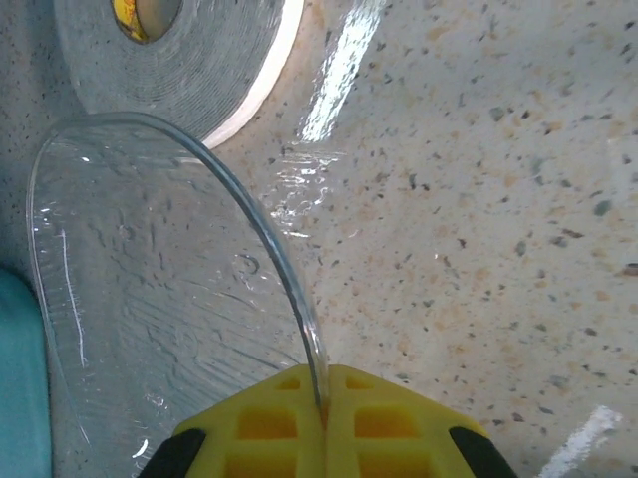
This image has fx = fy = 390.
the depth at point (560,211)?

4 in.

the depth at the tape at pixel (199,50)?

5 in.

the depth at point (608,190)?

3 in.

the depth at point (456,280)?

4 in.

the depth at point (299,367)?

3 in.

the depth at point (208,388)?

7 in.

